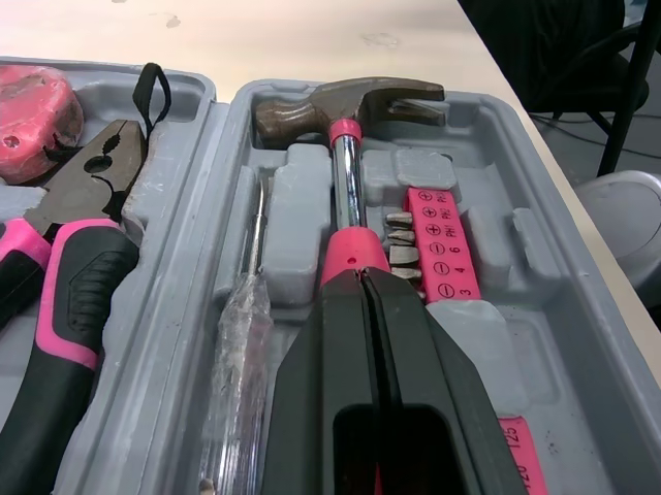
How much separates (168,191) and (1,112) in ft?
0.247

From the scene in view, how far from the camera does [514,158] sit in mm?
160

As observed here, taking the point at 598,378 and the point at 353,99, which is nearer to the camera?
the point at 598,378

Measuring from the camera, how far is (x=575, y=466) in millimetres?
98

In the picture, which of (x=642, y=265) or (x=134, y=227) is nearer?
(x=134, y=227)

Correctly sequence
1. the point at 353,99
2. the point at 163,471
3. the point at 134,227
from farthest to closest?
the point at 353,99 > the point at 134,227 > the point at 163,471

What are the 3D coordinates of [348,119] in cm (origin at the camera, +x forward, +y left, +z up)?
(15.6, -0.7, 5.1)

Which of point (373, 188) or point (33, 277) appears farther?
point (373, 188)

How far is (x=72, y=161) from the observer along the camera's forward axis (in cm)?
14.0

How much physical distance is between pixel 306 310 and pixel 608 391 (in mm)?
82

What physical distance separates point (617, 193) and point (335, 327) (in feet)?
0.885

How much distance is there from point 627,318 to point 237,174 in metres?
0.145

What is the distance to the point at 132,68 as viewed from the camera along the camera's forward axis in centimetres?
17.5

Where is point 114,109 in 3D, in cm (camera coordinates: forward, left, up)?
(17.6, 9.5, 6.2)

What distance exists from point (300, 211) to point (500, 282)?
0.067m

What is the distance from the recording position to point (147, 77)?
0.146m

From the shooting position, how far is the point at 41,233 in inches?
4.68

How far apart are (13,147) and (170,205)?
63 millimetres

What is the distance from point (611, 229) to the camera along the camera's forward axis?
25.1 centimetres

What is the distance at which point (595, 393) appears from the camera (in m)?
0.104

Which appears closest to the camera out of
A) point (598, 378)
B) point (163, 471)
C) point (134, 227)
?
point (163, 471)

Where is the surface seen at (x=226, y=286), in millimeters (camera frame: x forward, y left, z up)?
(114, 29, -10)

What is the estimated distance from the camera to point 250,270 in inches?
4.69
